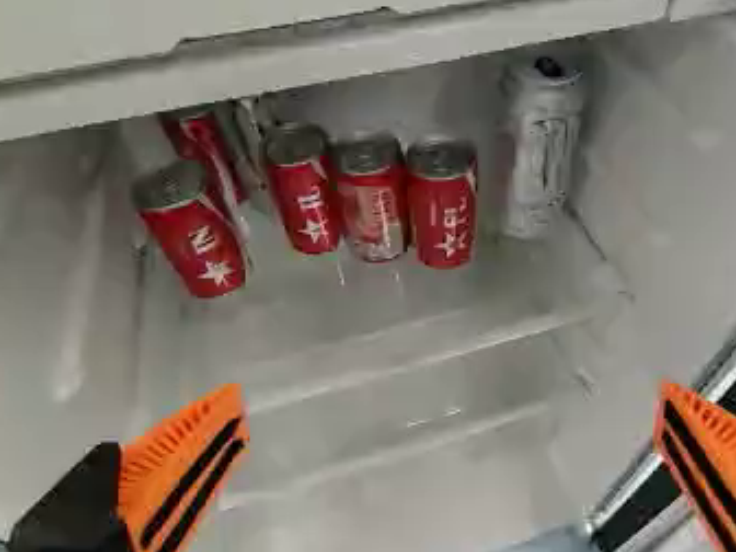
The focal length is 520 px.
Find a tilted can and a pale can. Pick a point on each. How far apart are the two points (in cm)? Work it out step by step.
Tilted can: at (189, 231), depth ≈ 38.3 cm
Pale can: at (539, 147), depth ≈ 39.8 cm
Gap across the image ≈ 26.8 cm
Depth gap = 39.8 - 38.3 = 1.5 cm
Total distance = √(gap across the image² + depth gap²) = √(26.8² + 1.5²) = 26.8 cm
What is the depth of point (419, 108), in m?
0.556
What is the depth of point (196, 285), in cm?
42.2
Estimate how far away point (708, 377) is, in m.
0.377
